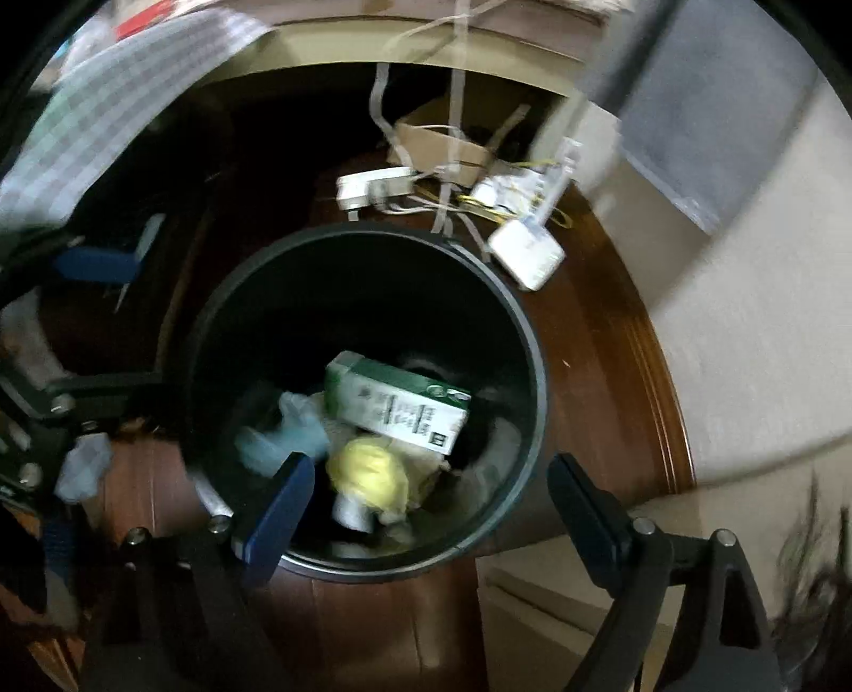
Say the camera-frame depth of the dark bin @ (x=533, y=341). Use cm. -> 20.9
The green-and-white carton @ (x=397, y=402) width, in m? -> 0.061
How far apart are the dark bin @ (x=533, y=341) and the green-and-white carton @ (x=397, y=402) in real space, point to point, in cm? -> 13.3
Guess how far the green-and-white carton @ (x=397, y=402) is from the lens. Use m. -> 0.286
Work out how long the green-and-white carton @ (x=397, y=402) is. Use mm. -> 131
